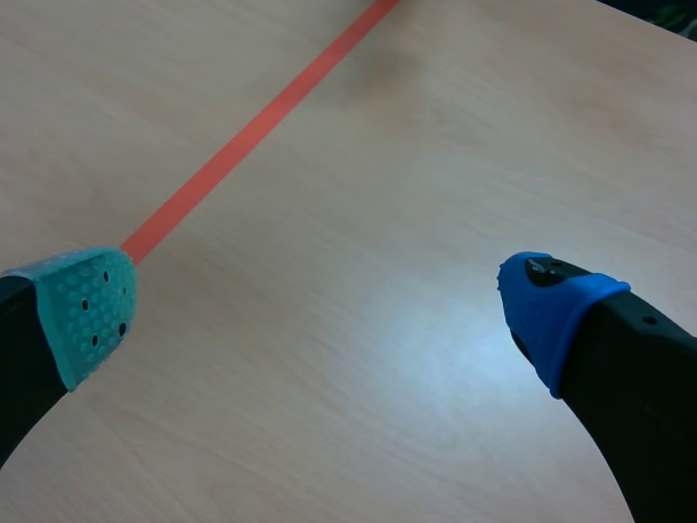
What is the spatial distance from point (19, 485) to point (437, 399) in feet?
0.804

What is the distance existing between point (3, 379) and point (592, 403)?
0.355ft

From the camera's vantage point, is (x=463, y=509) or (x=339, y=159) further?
(x=339, y=159)

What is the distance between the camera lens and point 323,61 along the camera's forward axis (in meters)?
0.418

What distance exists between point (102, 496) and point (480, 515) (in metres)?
0.217

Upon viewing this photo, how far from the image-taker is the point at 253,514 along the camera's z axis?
0.252 metres

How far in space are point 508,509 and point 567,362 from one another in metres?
0.223

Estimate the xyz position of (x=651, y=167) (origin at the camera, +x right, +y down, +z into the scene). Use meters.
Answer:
(0.279, -0.087, 0.397)

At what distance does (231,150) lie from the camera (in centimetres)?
36.3

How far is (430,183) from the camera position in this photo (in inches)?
14.42

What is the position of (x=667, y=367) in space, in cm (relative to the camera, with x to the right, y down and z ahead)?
(4.7, 1.6, 6.4)

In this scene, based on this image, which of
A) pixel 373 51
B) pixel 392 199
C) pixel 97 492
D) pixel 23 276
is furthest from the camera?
pixel 373 51

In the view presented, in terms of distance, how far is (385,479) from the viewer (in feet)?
0.874

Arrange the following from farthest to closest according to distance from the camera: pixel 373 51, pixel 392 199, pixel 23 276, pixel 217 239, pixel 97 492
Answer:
pixel 373 51
pixel 392 199
pixel 217 239
pixel 97 492
pixel 23 276

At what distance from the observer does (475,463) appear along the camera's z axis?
10.79 inches

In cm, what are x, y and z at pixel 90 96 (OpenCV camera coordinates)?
(-21.7, -13.9, 37.5)

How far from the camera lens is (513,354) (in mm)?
307

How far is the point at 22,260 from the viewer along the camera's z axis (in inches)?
12.08

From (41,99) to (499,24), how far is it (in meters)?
0.444

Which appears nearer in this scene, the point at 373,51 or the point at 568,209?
the point at 568,209

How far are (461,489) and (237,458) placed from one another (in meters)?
0.135

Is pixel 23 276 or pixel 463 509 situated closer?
pixel 23 276

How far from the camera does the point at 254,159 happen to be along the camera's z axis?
361mm
